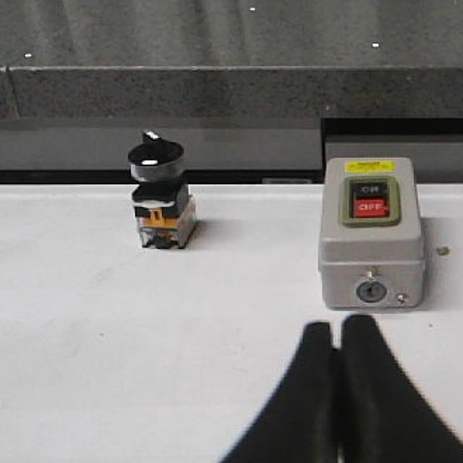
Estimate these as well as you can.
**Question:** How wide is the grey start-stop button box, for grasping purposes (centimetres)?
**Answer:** About 5.4 centimetres across.

